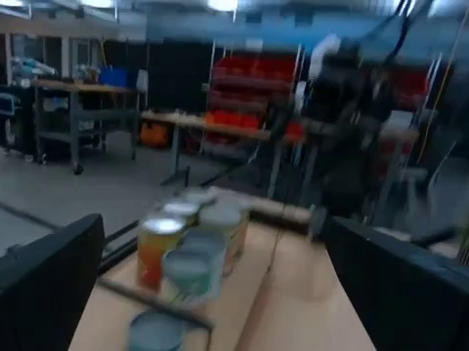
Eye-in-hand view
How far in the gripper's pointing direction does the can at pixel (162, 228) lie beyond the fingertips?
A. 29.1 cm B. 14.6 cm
A. 29.1 cm
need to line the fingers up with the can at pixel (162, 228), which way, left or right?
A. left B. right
A. left
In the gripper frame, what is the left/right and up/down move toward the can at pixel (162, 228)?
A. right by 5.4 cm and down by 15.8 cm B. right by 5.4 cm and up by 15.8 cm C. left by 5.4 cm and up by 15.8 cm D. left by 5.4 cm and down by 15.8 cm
D. left by 5.4 cm and down by 15.8 cm
